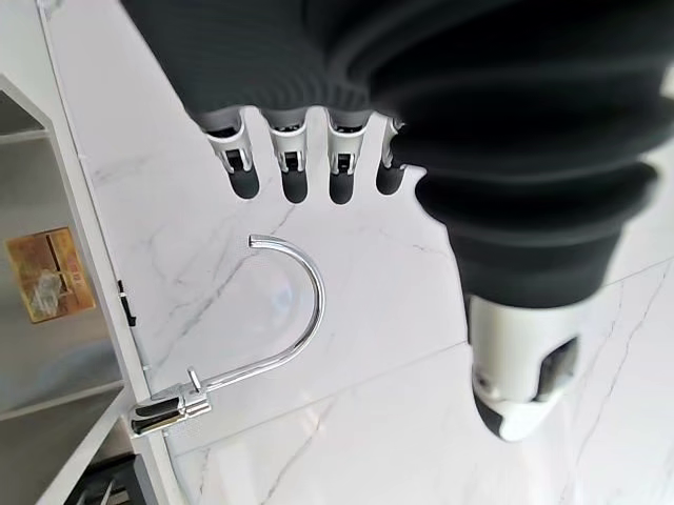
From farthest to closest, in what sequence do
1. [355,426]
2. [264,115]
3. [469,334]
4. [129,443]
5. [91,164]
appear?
[355,426], [91,164], [129,443], [264,115], [469,334]

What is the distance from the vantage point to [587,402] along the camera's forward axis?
877mm

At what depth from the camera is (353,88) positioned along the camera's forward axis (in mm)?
69

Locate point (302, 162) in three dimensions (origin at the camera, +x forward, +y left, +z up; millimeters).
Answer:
(159, 20, 55)

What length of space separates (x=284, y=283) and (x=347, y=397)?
0.849 feet

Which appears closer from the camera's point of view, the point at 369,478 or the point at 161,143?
the point at 161,143

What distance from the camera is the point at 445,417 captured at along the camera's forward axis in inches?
28.67

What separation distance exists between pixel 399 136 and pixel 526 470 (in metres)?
1.001

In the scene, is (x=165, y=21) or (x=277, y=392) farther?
(x=277, y=392)

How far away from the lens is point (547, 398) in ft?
0.211

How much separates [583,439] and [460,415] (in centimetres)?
42.2

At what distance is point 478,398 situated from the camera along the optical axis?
0.073 m

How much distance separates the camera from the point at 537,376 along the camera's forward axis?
0.203 feet

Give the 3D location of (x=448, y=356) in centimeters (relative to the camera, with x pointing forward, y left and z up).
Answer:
(73.4, -23.7, -18.6)

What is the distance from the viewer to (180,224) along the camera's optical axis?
22.14 inches

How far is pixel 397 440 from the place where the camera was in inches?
26.98

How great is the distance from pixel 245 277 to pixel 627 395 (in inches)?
44.01

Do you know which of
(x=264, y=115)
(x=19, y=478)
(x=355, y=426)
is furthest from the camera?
(x=355, y=426)

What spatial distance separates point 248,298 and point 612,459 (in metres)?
1.098

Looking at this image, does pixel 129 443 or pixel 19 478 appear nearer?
pixel 19 478

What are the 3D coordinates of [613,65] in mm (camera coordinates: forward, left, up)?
(40, -34, 26)

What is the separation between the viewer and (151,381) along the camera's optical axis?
0.539 m

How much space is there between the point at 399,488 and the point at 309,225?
57.6 cm
